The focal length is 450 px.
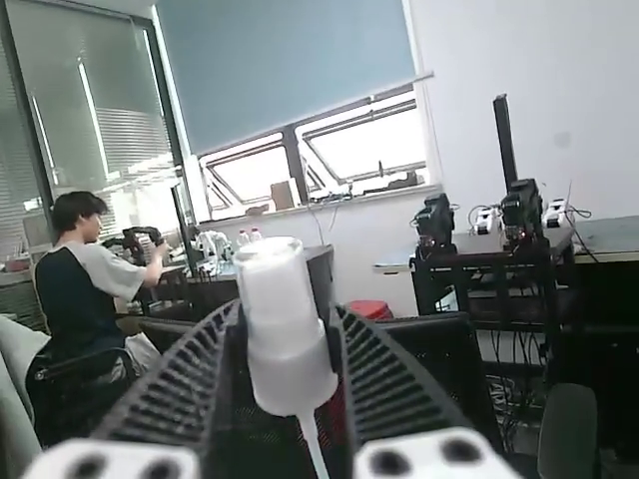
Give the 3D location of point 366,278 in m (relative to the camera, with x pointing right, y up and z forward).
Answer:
(0.323, -0.257, 2.707)

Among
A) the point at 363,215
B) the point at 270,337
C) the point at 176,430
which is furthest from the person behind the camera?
the point at 363,215

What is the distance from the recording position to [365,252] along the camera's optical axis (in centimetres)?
267.6

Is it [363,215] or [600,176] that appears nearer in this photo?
[600,176]

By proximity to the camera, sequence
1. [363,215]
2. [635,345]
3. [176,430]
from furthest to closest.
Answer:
[363,215]
[635,345]
[176,430]

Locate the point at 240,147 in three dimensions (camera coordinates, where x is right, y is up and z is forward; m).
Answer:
(-0.514, 0.627, 3.192)

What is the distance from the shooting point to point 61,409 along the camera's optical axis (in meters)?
1.71

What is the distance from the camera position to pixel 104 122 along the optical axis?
317.0 cm

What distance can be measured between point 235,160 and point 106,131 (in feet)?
2.97

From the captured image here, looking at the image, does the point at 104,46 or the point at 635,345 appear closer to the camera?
the point at 635,345

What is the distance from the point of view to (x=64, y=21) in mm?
3037

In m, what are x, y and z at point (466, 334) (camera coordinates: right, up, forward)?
(0.183, -0.117, 0.539)

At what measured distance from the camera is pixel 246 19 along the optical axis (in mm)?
2908

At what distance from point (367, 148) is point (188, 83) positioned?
1.60 meters

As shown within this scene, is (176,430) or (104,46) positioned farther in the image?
(104,46)

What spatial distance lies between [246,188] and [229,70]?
805mm

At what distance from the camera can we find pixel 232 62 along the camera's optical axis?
3.06m

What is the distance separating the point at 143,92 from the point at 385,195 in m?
2.06

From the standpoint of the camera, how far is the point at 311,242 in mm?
2909

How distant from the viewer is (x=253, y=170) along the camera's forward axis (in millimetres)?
3168

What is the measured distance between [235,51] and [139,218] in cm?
134.0

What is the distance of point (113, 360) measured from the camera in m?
1.85

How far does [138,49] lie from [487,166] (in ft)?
8.78
